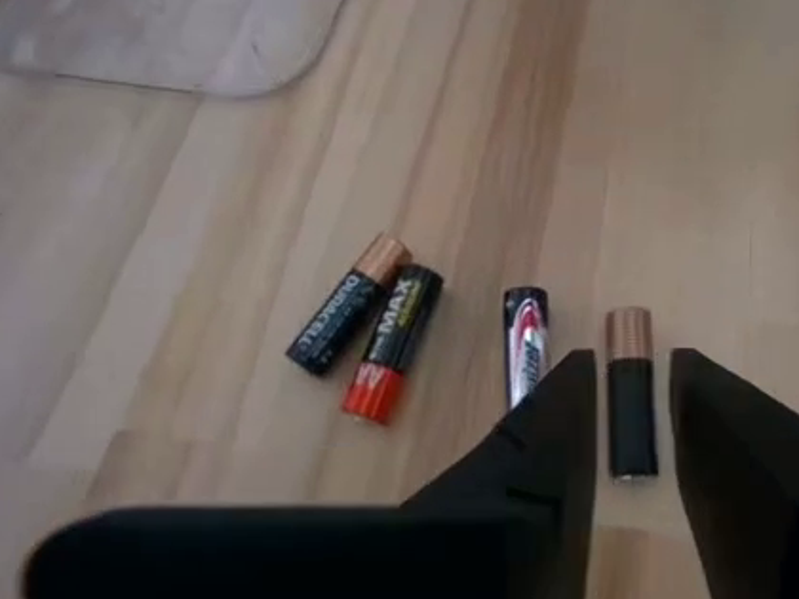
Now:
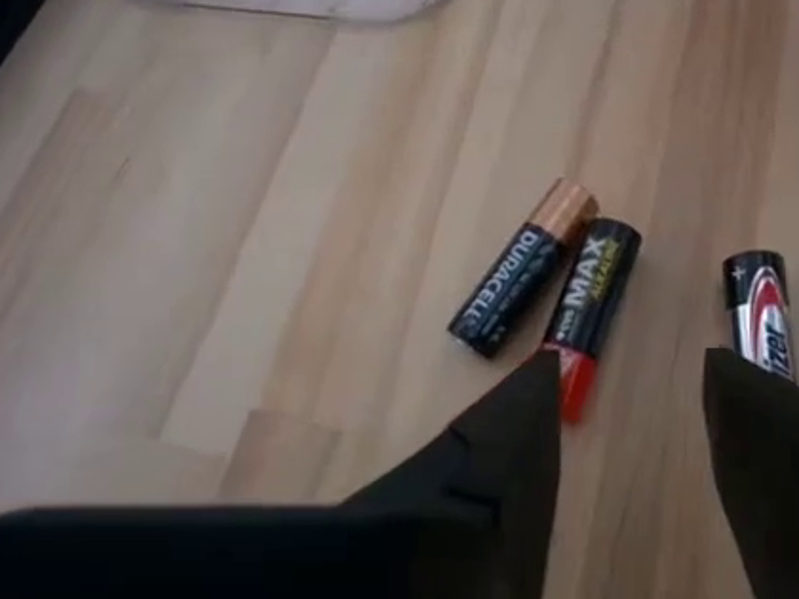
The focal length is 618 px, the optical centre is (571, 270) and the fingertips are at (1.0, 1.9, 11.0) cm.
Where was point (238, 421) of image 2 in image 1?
[104, 441]
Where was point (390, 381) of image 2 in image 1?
[239, 399]
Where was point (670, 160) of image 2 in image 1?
[473, 217]
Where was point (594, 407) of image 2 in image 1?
[403, 412]
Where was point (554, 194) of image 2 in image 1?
[375, 246]
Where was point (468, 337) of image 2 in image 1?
[302, 360]
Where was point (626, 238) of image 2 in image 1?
[429, 280]
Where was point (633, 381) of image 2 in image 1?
[433, 390]
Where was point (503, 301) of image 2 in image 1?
[330, 330]
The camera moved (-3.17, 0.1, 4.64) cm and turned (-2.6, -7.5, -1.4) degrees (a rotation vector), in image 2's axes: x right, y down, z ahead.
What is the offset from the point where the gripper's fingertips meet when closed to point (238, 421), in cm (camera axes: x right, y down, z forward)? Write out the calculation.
Match in image 1: (104, 441)
Lens distortion: small
Without the rotation = (104, 441) rotated by (2.6, 7.5, 1.4) degrees = (221, 389)
Shift in y = 389 - 421 = -32 px
Pixels from centre = 389 - 270 = 119 px
Depth = (focal length * move down - pixels from centre * move ahead) / shift = (618 * 0.1 - 119 * 4.64) / (-32) = (61.8 - 552.16) / (-32) = -490.36 / (-32) = 15.3 cm
Right of the camera = (x - centre x) * depth / focal length = (238 - 571) * 15.3 / 618 = -8.2 cm
Down from the camera = (y - centre y) * depth / focal length = (421 - 270) * 15.3 / 618 = 3.7 cm
Offset = (right, down, depth) - fingertips = (-8.2, 3.7, 15.3) - (1.0, 1.9, 11.0) = (-9.2, 1.8, 4.3) cm
Would the fingertips close on that exact spot? no
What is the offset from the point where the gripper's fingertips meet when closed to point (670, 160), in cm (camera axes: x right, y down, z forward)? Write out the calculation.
Match in image 1: (473, 217)
Lens distortion: small
Without the rotation = (473, 217) rotated by (2.6, 7.5, 1.4) degrees = (556, 188)
Shift in x = 556 - 670 = -114 px
Pixels from centre = 556 - 571 = -15 px
Depth = (focal length * move right - pixels from centre * move ahead) / shift = (618 * (-3.17) - (-15) * 4.64) / (-114) = (-1959.06 - (-69.6)) / (-114) = -1889.46 / (-114) = 16.6 cm
Right of the camera = (x - centre x) * depth / focal length = (670 - 571) * 16.6 / 618 = 2.7 cm
Down from the camera = (y - centre y) * depth / focal length = (160 - 270) * 16.6 / 618 = -3.0 cm
Offset = (right, down, depth) - fingertips = (2.7, -3.0, 16.6) - (1.0, 1.9, 11.0) = (1.7, -4.9, 5.6) cm
Would the fingertips close on that exact spot? no
